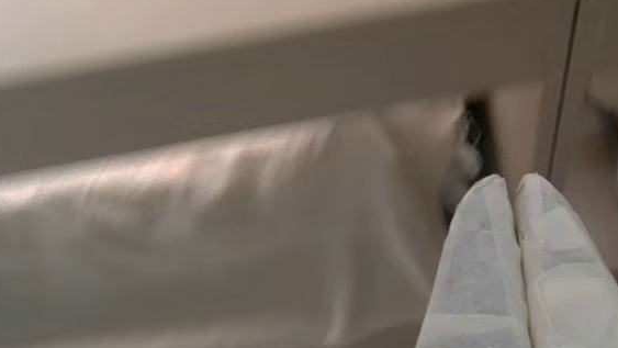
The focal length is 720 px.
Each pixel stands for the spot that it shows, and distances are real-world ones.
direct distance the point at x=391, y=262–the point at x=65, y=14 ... 17.6 inches.
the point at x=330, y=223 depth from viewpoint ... 30.0 inches.
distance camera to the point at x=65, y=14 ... 16.8 inches.
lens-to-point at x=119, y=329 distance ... 34.0 inches.
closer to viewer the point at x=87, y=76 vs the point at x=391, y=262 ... The point at x=87, y=76.
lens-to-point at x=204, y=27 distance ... 15.9 inches.
